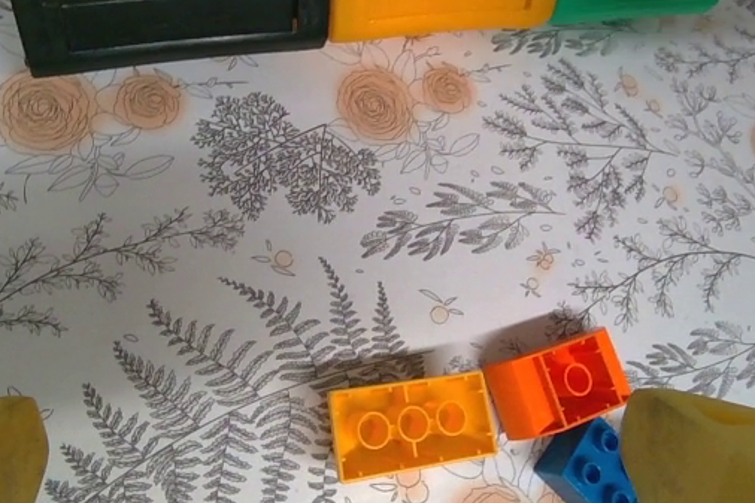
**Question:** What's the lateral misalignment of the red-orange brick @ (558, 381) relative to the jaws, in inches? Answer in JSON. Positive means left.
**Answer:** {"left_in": -3.8}

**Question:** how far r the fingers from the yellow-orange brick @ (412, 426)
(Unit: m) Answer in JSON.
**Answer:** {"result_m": 0.142}

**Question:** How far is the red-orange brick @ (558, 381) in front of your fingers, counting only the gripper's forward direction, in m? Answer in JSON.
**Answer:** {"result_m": 0.117}

